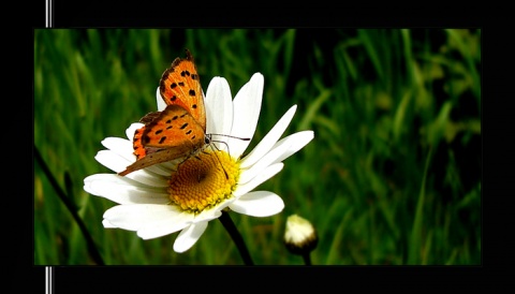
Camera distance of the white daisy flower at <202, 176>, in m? 0.250 meters
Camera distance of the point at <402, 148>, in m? 0.319 meters
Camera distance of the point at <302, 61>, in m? 0.338 meters
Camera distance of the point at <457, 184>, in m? 0.314 meters
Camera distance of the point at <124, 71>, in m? 0.332 meters
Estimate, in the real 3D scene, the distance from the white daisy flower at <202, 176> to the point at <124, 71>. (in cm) 8.9 centimeters
